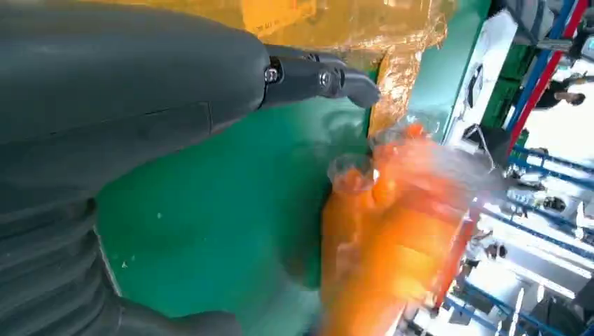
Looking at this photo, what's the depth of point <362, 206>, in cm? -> 36.7cm.
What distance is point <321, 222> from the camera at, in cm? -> 41.5cm.
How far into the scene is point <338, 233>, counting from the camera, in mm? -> 379mm.
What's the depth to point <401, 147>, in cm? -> 41.6cm.
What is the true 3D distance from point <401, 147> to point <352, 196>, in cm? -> 10.8cm.
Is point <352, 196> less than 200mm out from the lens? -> No.
